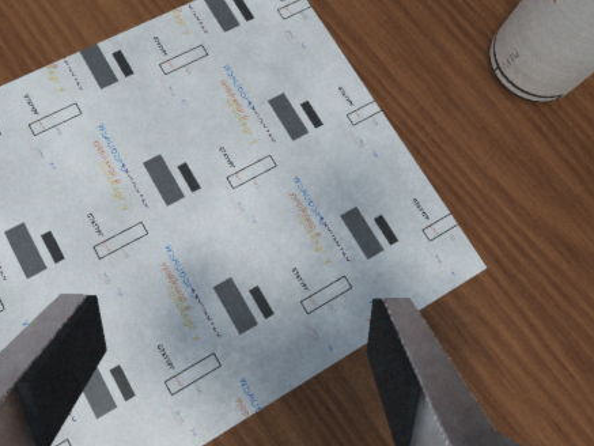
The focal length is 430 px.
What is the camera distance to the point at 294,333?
8.12 inches

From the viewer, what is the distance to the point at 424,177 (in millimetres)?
237

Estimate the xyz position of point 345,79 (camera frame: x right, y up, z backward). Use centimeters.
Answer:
(2.7, 7.9, -24.9)

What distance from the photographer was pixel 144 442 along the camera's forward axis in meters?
0.185

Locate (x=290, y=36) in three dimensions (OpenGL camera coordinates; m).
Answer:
(-0.004, 0.104, -0.254)

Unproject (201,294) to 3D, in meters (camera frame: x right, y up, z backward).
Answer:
(-0.047, -0.035, -0.207)

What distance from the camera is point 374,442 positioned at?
0.643ft

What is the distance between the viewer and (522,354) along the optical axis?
215 millimetres

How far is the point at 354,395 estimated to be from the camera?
20.1 centimetres

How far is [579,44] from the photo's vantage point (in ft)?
0.694

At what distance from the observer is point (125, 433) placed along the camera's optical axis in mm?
186

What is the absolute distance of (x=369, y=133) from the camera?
24.1 cm
